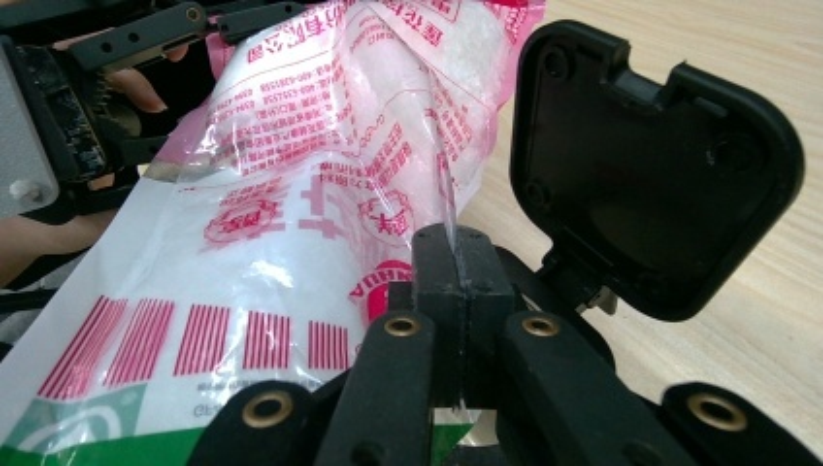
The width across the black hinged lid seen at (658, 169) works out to 7 cm.
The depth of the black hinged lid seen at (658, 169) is 10 cm.
